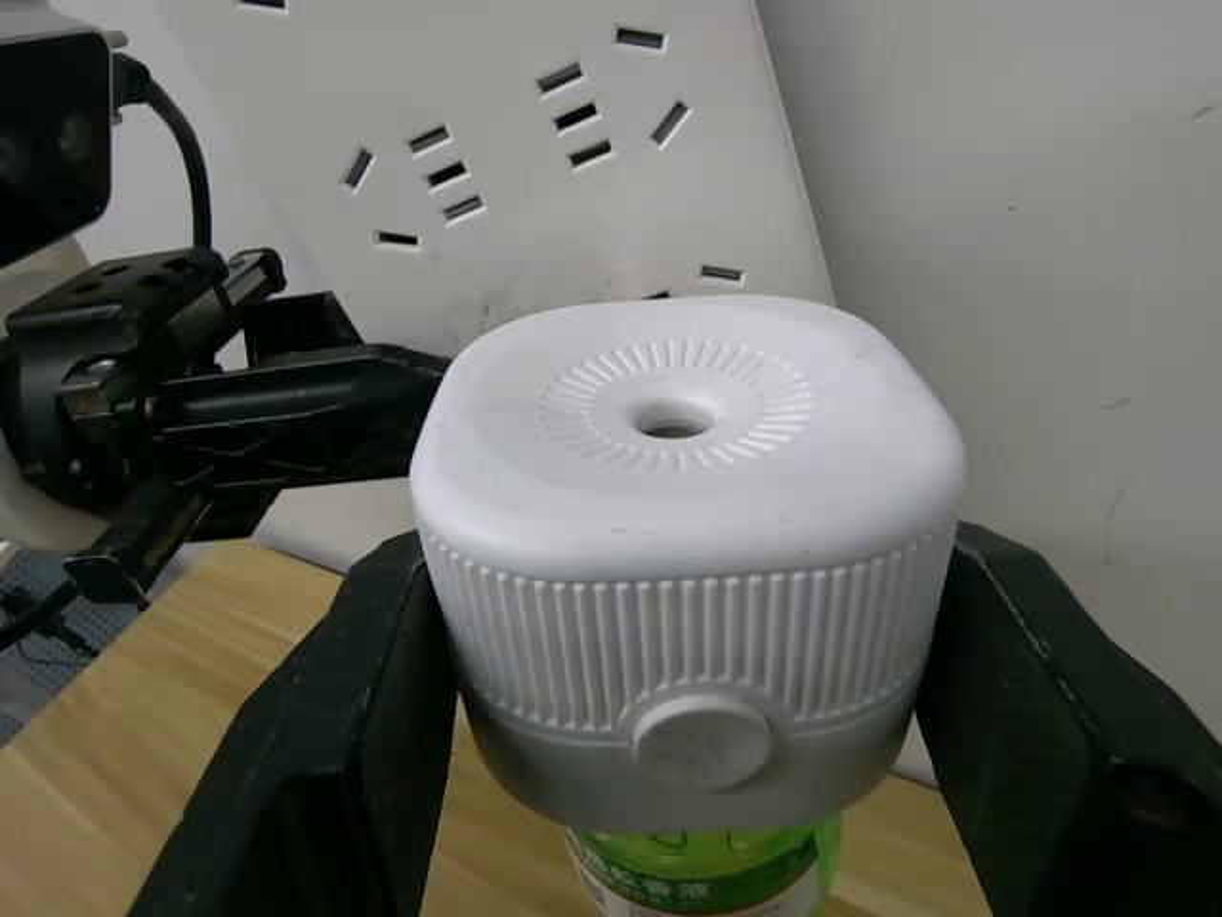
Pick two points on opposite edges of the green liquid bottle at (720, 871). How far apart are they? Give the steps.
Actual size ~ 3.4 cm
Opposite edges: (583, 880), (835, 865)
Apparent size = sqrt((835 - 583)**2 + (880 - 865)**2) = 252 px
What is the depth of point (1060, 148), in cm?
13.4
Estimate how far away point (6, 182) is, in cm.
12.6
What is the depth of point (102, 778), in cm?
43.6
